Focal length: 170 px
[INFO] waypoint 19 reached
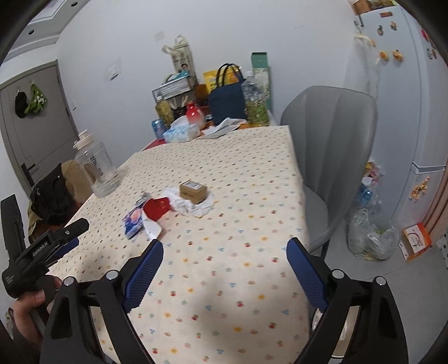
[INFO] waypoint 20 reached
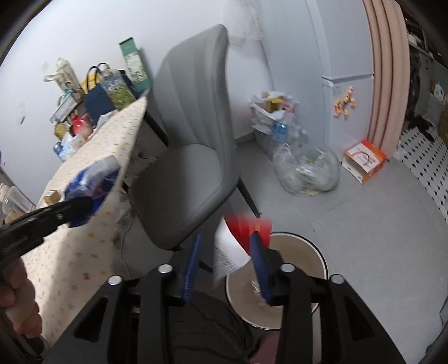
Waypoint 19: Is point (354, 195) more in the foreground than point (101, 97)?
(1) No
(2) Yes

(2)

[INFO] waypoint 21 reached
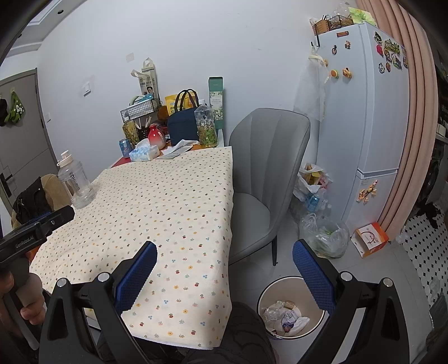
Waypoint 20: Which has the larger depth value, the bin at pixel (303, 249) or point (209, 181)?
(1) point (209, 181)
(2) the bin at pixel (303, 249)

(1)

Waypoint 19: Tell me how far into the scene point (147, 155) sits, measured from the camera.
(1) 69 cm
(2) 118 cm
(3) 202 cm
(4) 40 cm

(1)

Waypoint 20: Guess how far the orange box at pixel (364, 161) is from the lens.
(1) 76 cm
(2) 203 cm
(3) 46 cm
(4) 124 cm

(1)

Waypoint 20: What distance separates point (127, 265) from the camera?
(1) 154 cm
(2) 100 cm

(2)

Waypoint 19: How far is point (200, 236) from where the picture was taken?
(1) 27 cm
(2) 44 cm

(1)

